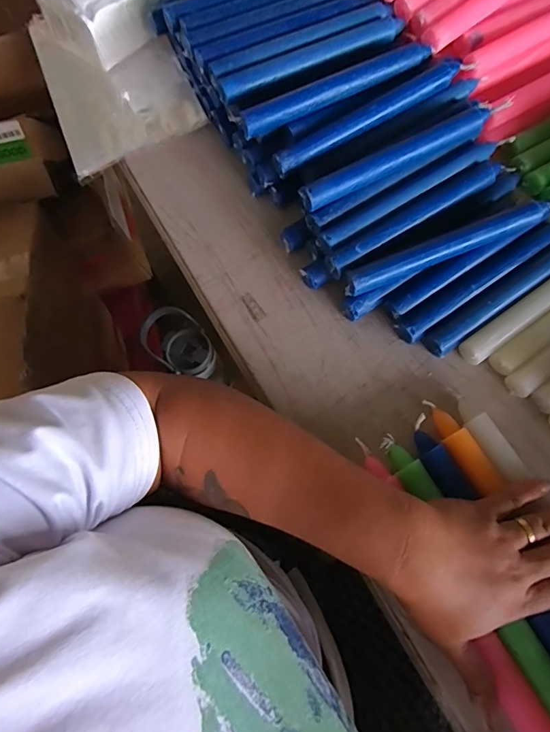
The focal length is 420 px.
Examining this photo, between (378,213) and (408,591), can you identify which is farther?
(378,213)

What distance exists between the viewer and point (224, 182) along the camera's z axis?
44.2cm

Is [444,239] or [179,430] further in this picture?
[444,239]

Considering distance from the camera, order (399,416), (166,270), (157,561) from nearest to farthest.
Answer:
(157,561)
(399,416)
(166,270)

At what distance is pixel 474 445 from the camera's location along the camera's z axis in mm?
323

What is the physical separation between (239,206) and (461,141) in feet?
0.748

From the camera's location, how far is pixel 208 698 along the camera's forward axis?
0.201 m

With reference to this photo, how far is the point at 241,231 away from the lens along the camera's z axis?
422 millimetres

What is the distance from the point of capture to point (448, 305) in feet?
1.203

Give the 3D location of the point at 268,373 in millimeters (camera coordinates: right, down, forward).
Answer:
(-5, 6, 378)

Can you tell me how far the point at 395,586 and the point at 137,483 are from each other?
0.175 m

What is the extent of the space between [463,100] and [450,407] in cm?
31.0

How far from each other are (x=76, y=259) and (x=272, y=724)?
714 mm

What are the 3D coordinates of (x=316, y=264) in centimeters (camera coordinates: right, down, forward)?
(3.9, -9.5, 38.6)

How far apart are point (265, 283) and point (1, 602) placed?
304mm

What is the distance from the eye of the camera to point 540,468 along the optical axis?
336 millimetres

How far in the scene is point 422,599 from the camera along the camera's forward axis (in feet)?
0.863

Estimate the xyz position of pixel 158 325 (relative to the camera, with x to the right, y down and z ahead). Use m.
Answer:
(-0.243, -0.087, 0.890)

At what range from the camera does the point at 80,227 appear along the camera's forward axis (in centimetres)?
69.8

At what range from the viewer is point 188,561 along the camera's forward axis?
23.5 cm

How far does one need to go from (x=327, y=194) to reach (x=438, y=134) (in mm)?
122

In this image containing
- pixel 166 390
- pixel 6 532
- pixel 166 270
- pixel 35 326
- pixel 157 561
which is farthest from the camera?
pixel 166 270

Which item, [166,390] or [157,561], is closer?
[157,561]
